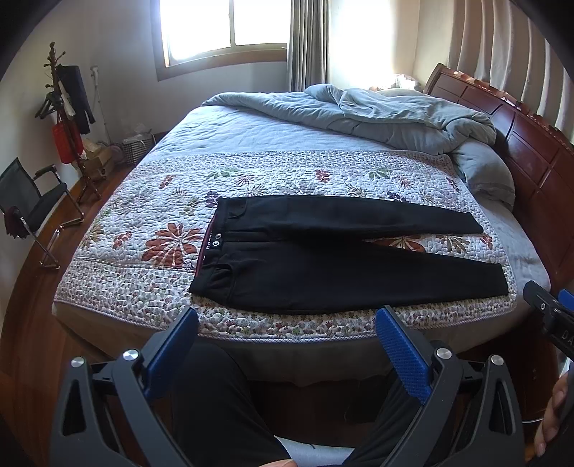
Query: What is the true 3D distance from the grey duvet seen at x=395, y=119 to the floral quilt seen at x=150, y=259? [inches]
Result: Approximately 45.6in.
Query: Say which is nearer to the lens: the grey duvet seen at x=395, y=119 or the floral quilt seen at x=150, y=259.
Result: The floral quilt.
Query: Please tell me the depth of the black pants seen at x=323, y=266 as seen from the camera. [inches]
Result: Approximately 19.8in.
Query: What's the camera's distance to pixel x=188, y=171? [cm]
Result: Approximately 80.3cm.
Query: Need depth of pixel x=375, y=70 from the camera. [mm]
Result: Approximately 1551mm.
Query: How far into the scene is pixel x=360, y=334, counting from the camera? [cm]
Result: Approximately 40.9cm.
